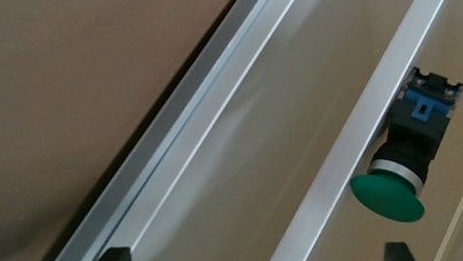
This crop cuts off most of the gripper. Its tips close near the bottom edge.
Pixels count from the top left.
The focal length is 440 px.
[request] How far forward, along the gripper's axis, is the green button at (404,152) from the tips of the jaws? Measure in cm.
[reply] approx. 2.8 centimeters
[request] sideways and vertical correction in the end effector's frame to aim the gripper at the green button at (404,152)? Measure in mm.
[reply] 60 millimeters to the right, 32 millimeters up
